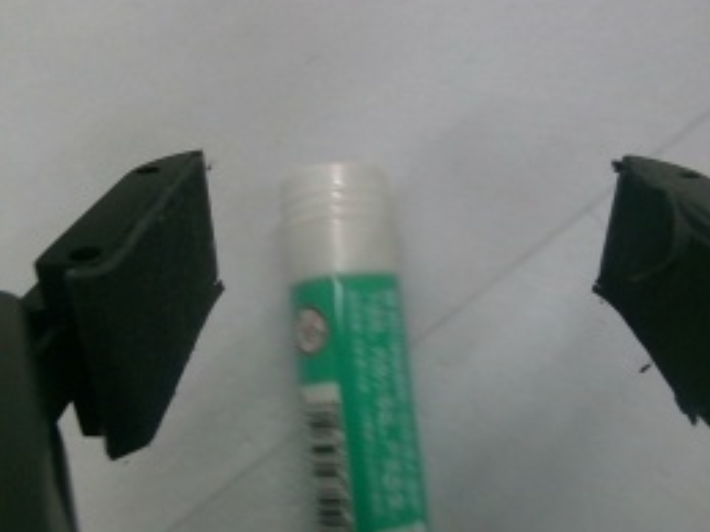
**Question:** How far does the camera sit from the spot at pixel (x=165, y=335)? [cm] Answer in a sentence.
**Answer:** The range from the camera to the spot at pixel (x=165, y=335) is 9.1 centimetres.

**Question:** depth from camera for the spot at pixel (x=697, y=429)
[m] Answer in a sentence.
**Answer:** The spot at pixel (x=697, y=429) is at a depth of 0.141 metres.

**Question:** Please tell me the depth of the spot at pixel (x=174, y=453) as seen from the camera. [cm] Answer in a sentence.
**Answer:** Relative to the camera, the spot at pixel (x=174, y=453) sits at a depth of 14.5 centimetres.

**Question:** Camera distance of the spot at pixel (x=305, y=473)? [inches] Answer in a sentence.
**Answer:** The z-distance from the camera to the spot at pixel (x=305, y=473) is 5.6 inches.

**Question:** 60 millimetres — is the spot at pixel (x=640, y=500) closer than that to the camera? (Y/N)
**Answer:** N

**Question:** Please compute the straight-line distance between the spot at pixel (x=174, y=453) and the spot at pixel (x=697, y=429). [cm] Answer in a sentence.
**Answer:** The estimated distance from the spot at pixel (x=697, y=429) to the spot at pixel (x=174, y=453) is 12.6 centimetres.

